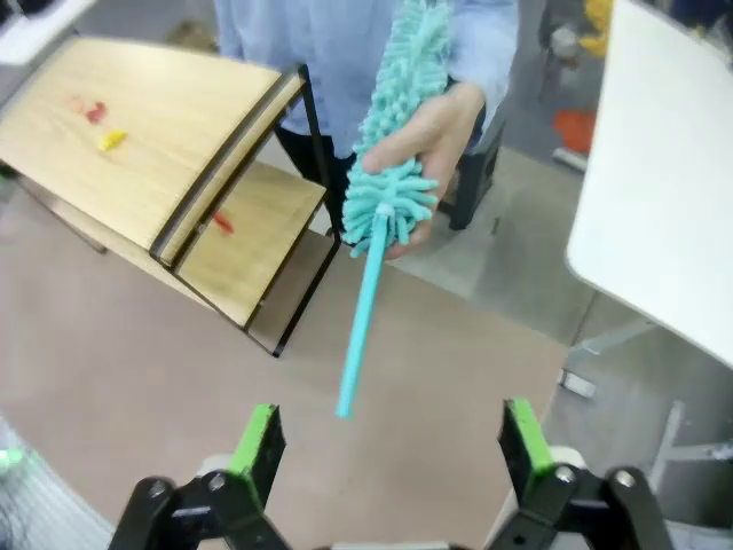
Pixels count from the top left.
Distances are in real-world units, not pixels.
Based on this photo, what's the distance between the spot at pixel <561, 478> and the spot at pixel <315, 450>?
507 mm
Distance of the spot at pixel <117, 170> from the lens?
302 mm
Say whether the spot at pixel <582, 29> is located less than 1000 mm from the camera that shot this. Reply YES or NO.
NO
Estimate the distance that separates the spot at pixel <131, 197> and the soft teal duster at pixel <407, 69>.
254 mm
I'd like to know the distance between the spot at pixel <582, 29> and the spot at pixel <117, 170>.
2008 mm
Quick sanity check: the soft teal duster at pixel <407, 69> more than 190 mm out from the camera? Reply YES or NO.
YES
